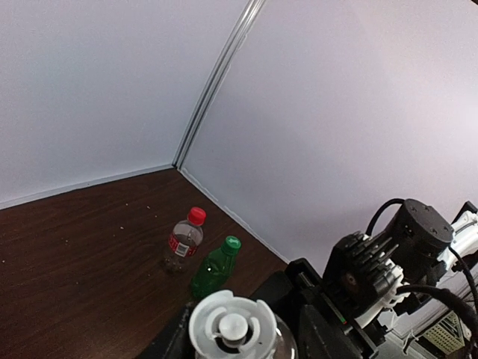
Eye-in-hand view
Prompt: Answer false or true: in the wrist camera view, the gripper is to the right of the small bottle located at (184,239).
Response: True

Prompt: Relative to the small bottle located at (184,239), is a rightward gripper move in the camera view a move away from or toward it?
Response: Away from

